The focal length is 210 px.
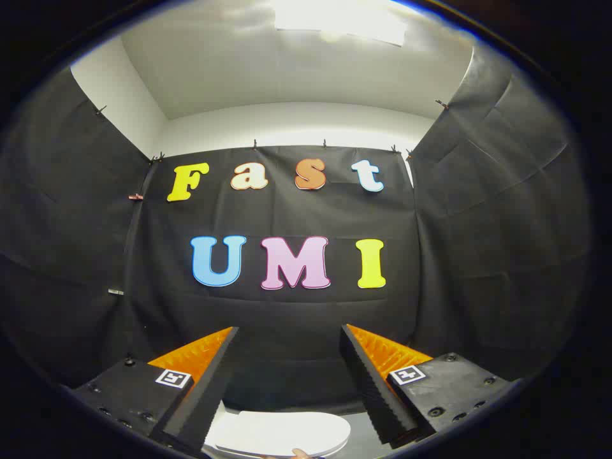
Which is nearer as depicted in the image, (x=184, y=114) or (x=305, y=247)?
(x=305, y=247)

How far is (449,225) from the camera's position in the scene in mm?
995

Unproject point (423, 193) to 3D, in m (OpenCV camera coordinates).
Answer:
(0.847, -0.302, 1.315)

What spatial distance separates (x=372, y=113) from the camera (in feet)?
8.250

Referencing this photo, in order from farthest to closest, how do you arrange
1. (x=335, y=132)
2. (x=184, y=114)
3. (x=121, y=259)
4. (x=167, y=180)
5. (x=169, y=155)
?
(x=184, y=114), (x=335, y=132), (x=169, y=155), (x=167, y=180), (x=121, y=259)

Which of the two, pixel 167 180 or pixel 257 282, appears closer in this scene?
pixel 257 282

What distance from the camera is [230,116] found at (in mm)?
2361

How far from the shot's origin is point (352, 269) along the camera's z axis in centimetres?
108.0

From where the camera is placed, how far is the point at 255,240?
3.628ft

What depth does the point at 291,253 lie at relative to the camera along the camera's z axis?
109.1 cm

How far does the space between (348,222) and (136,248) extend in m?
1.317

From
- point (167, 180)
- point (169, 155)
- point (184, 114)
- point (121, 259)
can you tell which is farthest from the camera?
point (184, 114)

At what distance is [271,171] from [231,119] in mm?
1731

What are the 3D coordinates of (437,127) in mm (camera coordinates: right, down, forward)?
(970, -862, 1123)

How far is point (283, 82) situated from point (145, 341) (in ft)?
11.311

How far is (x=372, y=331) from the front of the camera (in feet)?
3.062

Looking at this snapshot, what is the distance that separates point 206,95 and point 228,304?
10.443 feet

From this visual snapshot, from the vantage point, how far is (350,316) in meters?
0.959

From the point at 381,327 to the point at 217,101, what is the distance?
357.1 centimetres

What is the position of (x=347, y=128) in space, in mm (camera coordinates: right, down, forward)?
(523, -1402, 2226)

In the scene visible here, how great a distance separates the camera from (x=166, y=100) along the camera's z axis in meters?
2.039

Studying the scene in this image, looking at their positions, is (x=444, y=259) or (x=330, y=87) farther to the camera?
(x=330, y=87)

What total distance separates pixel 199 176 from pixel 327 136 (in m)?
1.492
